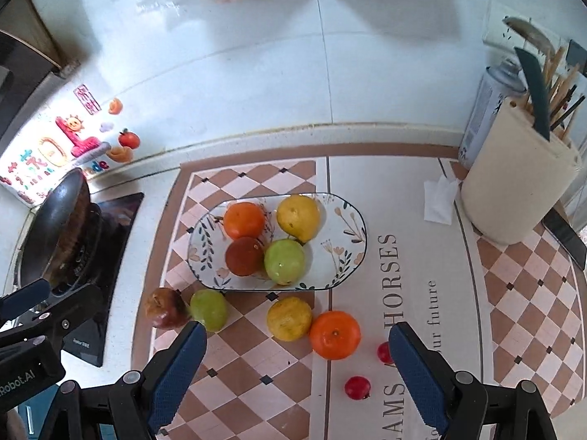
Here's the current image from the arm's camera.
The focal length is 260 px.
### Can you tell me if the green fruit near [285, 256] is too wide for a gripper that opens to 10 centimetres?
nope

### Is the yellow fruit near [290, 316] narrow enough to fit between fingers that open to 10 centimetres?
yep

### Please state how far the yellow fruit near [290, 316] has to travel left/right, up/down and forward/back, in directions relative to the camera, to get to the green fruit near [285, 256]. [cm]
left: 0.6; up: 7.1; forward: 2.9

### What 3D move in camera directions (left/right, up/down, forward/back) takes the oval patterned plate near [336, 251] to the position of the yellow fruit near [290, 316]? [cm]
left: 6.5; down: 7.9; back: 7.4

